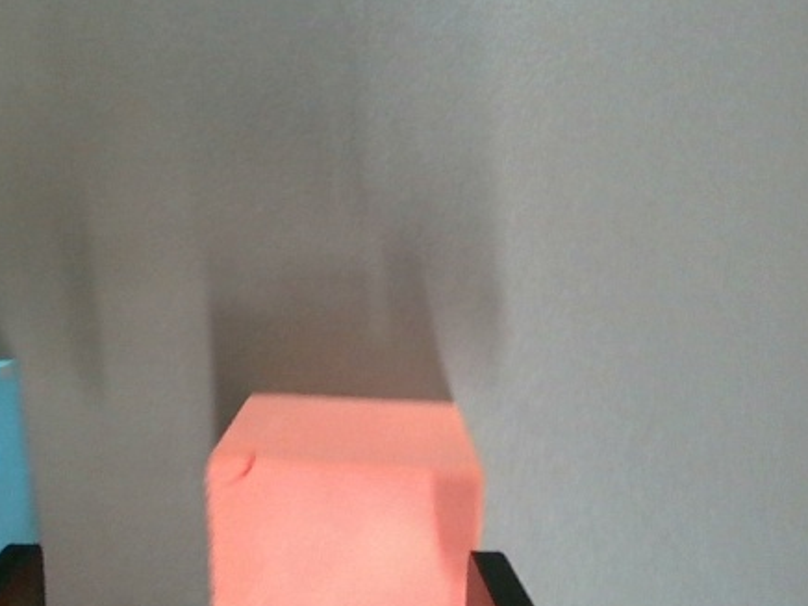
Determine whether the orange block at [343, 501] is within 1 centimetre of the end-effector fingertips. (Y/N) N.
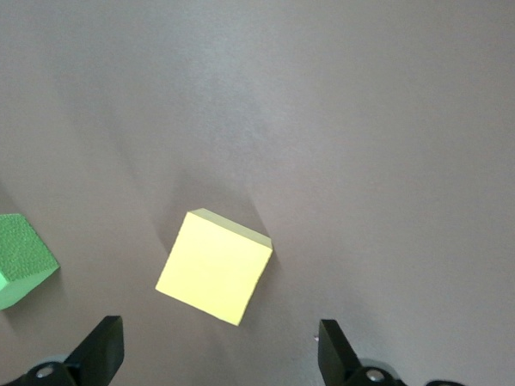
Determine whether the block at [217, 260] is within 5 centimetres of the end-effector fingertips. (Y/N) N.
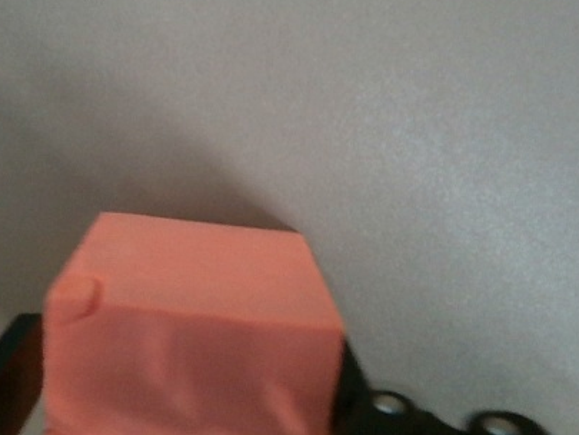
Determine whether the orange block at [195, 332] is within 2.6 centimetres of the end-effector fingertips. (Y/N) N.
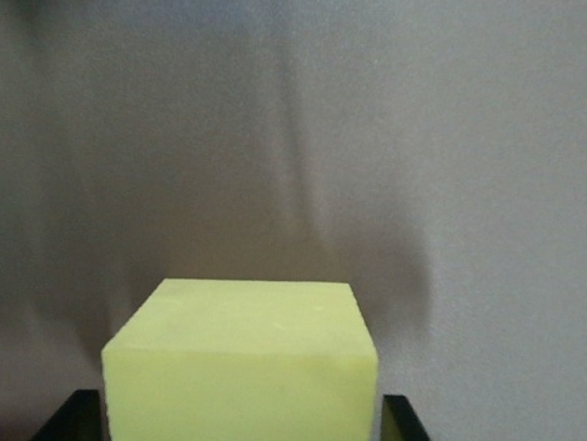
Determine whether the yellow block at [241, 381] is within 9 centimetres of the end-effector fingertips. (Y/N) Y.
